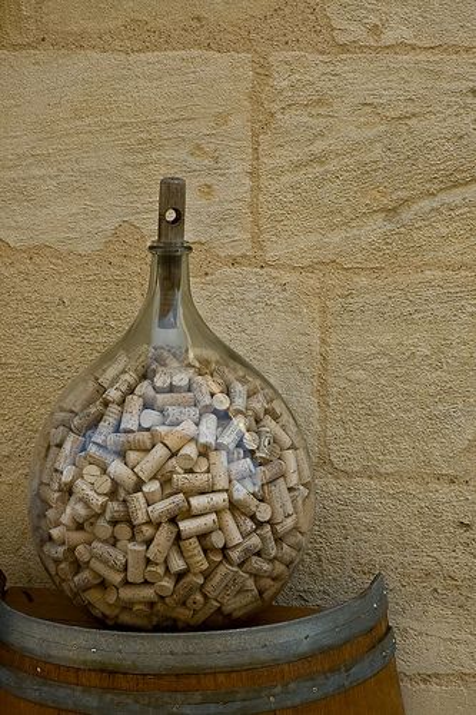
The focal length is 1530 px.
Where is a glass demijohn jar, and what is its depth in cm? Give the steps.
Location: (172, 466)
Endpoints: (167, 179), (172, 625)
Size in the image = √((172 − 167)² + (625 − 179)²) = 446 px
Physical size ≈ 52.0 cm
Distance from the camera = focal length × physical size ÷ size in the image = 1530 × 52.0 ÷ 446 = 178.4 cm
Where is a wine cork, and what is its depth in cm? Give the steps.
Location: (152, 462)
Endpoints: (140, 478), (166, 448)
Size in the image = √((166 − 140)² + (478 − 448)²) = 40 px
Physical size ≈ 4.5 cm
Distance from the camera = focal length × physical size ÷ size in the image = 1530 × 4.5 ÷ 40 = 172.1 cm
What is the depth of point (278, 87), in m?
2.17
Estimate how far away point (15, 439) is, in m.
2.18
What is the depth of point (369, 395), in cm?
217.1
